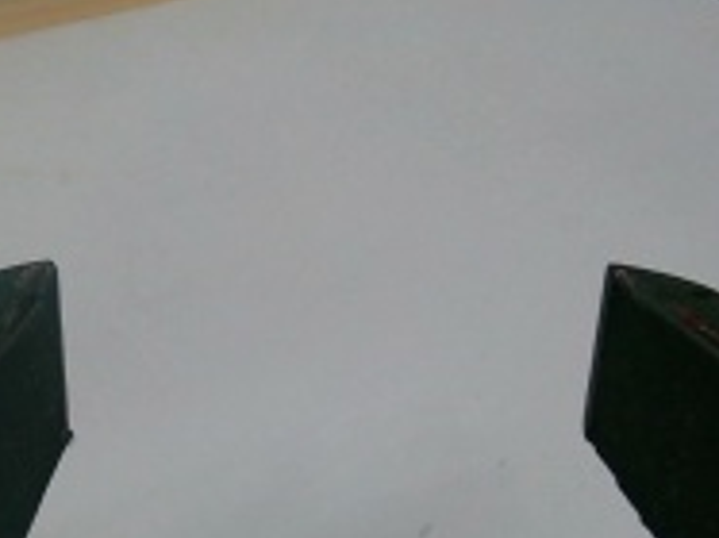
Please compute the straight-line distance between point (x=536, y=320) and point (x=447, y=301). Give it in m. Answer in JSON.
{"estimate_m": 0.032}
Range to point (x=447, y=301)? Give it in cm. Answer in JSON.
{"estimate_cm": 31.1}
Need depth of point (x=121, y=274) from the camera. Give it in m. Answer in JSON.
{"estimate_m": 0.297}
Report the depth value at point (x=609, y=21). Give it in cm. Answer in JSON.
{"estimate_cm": 49.6}
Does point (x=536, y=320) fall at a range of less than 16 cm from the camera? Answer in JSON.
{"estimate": false}
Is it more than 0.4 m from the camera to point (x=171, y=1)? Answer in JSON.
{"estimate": true}
